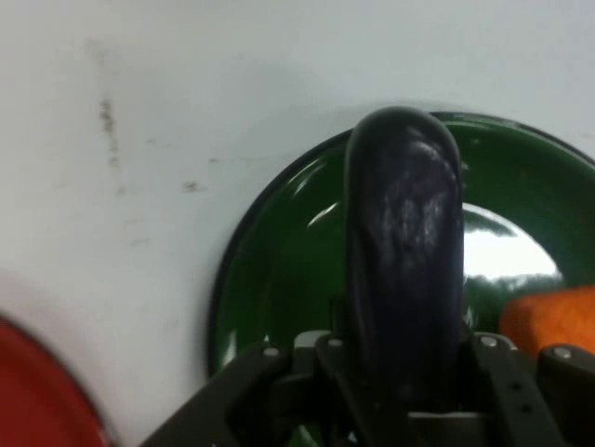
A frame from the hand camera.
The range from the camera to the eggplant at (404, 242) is 5 inches.
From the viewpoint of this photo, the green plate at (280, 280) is 11 inches away.
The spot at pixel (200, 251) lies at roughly 12 inches from the camera.
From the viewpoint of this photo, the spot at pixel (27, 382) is 10 inches away.
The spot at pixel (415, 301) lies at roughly 6 inches from the camera.
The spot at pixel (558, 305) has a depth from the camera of 9 inches.
